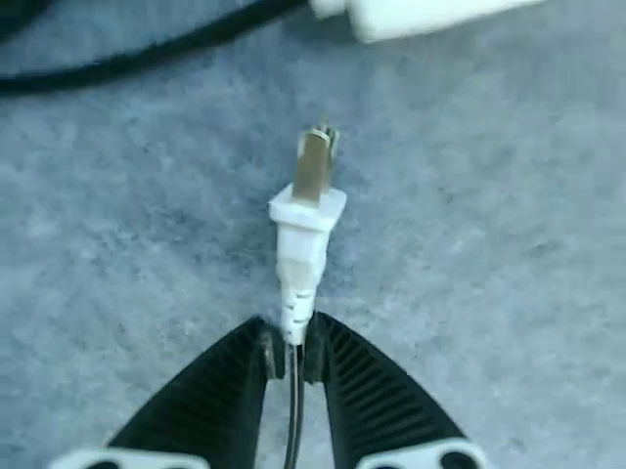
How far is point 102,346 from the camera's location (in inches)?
5.02

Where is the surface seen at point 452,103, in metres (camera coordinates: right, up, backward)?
(0.031, 0.032, -0.108)

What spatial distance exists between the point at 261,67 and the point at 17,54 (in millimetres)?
57

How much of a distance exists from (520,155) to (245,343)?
8.3 cm

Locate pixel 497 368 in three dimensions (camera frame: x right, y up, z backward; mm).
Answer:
(52, -41, -134)

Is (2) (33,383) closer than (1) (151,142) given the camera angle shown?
No

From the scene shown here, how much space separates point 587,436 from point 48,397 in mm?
170

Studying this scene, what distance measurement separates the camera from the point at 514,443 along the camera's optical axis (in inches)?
5.69

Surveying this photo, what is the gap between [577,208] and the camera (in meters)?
0.118

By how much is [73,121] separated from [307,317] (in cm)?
7.5

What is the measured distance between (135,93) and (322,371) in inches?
3.22

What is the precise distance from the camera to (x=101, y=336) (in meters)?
0.126

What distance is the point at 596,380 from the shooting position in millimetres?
136

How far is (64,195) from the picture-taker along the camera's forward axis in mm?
112

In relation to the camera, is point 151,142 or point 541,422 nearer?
point 151,142

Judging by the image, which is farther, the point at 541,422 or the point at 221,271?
the point at 541,422

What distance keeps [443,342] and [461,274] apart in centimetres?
2.2

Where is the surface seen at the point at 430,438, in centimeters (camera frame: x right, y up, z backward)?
(2.0, -3.7, -8.1)

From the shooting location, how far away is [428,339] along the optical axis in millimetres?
130

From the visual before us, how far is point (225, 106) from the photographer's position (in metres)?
0.107

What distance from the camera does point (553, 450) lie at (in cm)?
14.6
